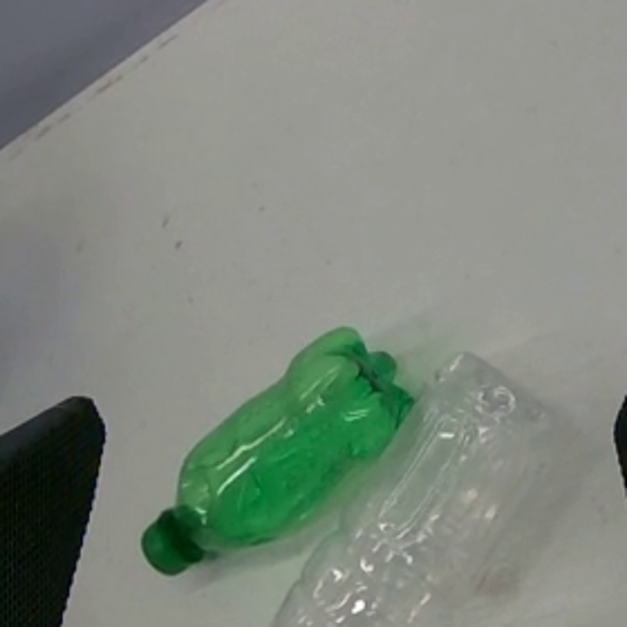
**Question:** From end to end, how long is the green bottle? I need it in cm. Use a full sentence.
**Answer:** In real life, the green bottle is about 15.7 cm long.

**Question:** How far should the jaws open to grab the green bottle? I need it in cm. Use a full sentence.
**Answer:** Edge to edge, the green bottle spans 6.1 cm.

